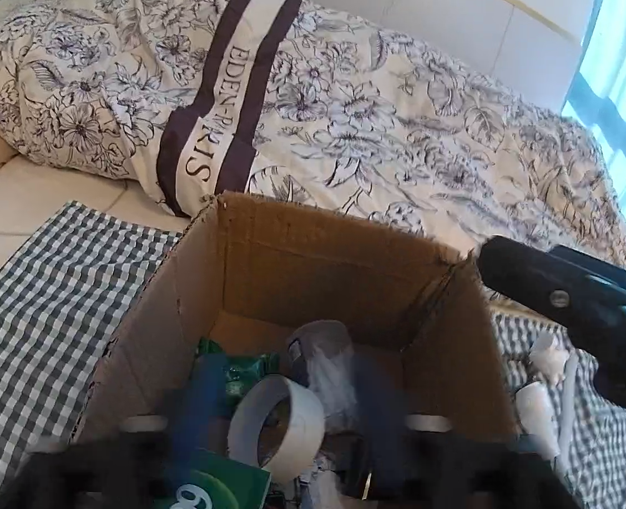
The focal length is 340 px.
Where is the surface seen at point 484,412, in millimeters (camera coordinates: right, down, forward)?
(116, 101, 189)

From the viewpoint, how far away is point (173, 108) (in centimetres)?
41.6

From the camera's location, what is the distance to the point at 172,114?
395 mm

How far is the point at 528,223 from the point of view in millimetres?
497

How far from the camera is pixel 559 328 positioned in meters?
0.450

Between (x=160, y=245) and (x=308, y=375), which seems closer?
(x=308, y=375)

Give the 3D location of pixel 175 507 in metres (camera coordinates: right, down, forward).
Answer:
(-0.074, 0.141, 0.141)

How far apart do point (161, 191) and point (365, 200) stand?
0.268m

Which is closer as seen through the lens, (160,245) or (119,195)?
(160,245)

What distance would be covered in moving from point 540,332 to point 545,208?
0.263 m

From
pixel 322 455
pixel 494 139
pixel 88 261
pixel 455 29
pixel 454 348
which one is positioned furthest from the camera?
pixel 455 29

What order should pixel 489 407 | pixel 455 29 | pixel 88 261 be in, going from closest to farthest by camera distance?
pixel 489 407, pixel 88 261, pixel 455 29

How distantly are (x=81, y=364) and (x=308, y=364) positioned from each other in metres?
0.215

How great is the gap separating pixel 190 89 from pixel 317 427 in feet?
1.938

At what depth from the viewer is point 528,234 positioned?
18.81 inches

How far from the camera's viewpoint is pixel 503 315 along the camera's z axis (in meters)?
0.450

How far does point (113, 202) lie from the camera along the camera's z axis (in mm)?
440

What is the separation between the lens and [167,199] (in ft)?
1.378

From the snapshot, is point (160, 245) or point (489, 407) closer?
point (489, 407)

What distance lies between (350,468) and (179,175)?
36.8 cm

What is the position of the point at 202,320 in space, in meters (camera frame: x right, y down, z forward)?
(-0.098, 0.058, 0.290)

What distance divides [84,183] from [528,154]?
0.830 meters

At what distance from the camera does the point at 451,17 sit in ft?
2.828
